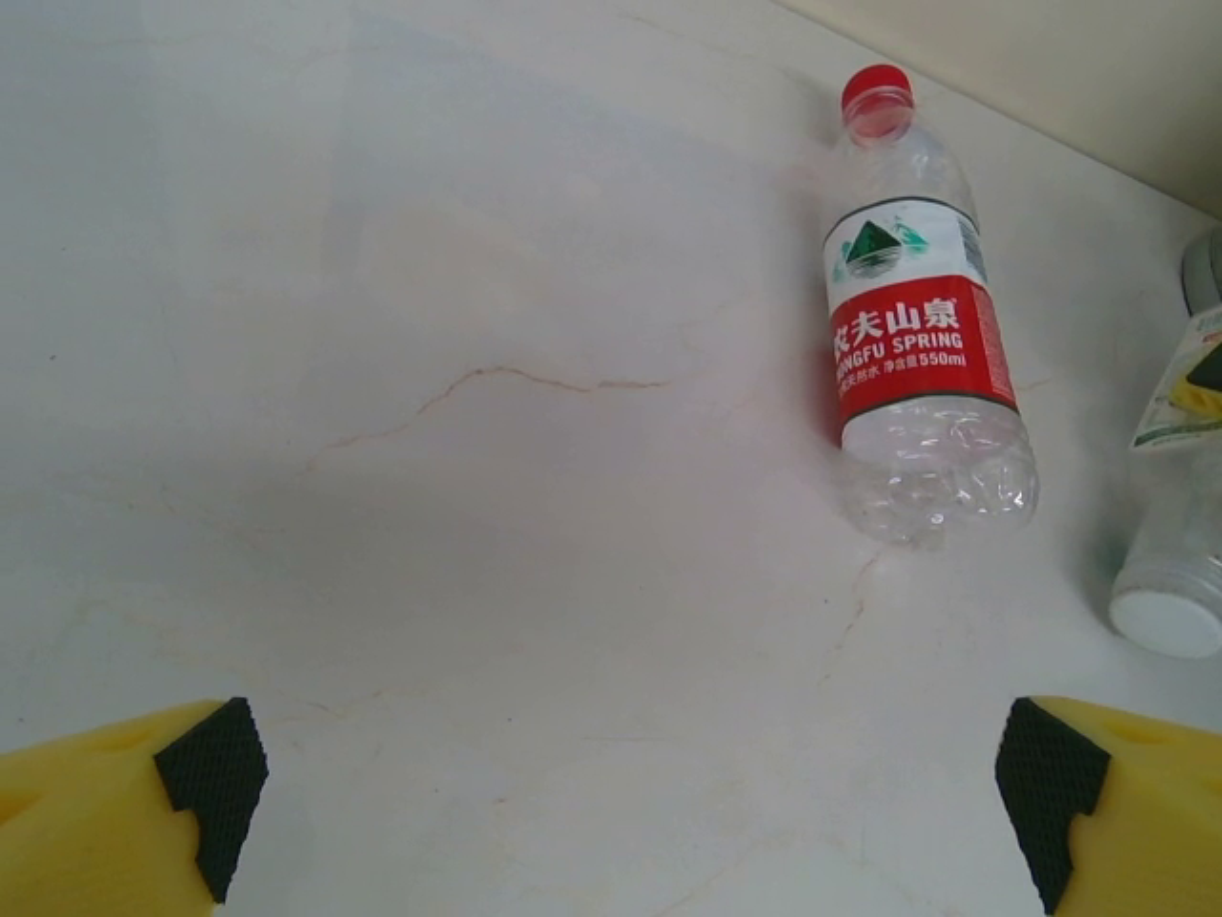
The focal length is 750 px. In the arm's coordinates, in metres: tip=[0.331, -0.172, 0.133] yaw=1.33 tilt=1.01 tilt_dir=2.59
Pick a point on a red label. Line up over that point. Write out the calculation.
Red label: pixel (909, 339)
Where the gripper would land: (423, 799)
Error right in the image ≈ 0.145 m
Error up in the image ≈ 0.149 m
Image right, in the arm's axes = (cos(yaw), sin(yaw)) = (cos(1.33), sin(1.33)) = (0.238, 0.971)
Image up, in the arm's axes = (-sin(yaw), cos(yaw)) = (-0.971, 0.238)
Move = error right · image right + error up · image up = 0.145 · (0.238, 0.971) + 0.149 · (-0.971, 0.238) = (-0.110, 0.176) m
Target = tip + move = (0.331, -0.172) + (-0.110, 0.176) = (0.221, 0.004) m
Length of the move = √((-0.110)² + 0.176²) = 0.208 m
Already lined up (within 0.02 m)? 0.208 ≥ 0.02, so no
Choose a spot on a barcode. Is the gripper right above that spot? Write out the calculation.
Barcode: pixel (965, 228)
Where the gripper would land: (423, 799)
Error right in the image ≈ 0.175 m
Error up in the image ≈ 0.203 m
Image right, in the arm's axes = (cos(yaw), sin(yaw)) = (cos(1.33), sin(1.33)) = (0.238, 0.971)
Image up, in the arm's axes = (-sin(yaw), cos(yaw)) = (-0.971, 0.238)
Move = error right · image right + error up · image up = 0.175 · (0.238, 0.971) + 0.203 · (-0.971, 0.238) = (-0.155, 0.218) m
Target = tip + move = (0.331, -0.172) + (-0.155, 0.218) = (0.176, 0.046) m
Length of the move = √((-0.155)² + 0.218²) = 0.267 m
Lined up (within 0.02 m)? 0.267 ≥ 0.02, so no
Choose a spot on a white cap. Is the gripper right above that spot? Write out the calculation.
White cap: pixel (1165, 621)
Where the gripper would land: (423, 799)
Error right in the image ≈ 0.286 m
Error up in the image ≈ 0.068 m
Image right, in the arm's axes = (cos(yaw), sin(yaw)) = (cos(1.33), sin(1.33)) = (0.238, 0.971)
Image up, in the arm's axes = (-sin(yaw), cos(yaw)) = (-0.971, 0.238)
Move = error right · image right + error up · image up = 0.286 · (0.238, 0.971) + 0.068 · (-0.971, 0.238) = (0.002, 0.294) m
Target = tip + move = (0.331, -0.172) + (0.002, 0.294) = (0.333, 0.122) m
Length of the move = √(0.002² + 0.294²) = 0.294 m
Lined up (within 0.02 m)? 0.294 ≥ 0.02, so no
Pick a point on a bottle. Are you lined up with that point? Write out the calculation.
Bottle: pixel (936, 444)
Where the gripper would land: (423, 799)
Error right in the image ≈ 0.149 m
Error up in the image ≈ 0.109 m
Image right, in the arm's axes = (cos(yaw), sin(yaw)) = (cos(1.33), sin(1.33)) = (0.238, 0.971)
Image up, in the arm's axes = (-sin(yaw), cos(yaw)) = (-0.971, 0.238)
Move = error right · image right + error up · image up = 0.149 · (0.238, 0.971) + 0.109 · (-0.971, 0.238) = (-0.070, 0.171) m
Target = tip + move = (0.331, -0.172) + (-0.070, 0.171) = (0.261, -0.001) m
Length of the move = √((-0.070)² + 0.171²) = 0.185 m
Lined up (within 0.02 m)? 0.185 ≥ 0.02, so no
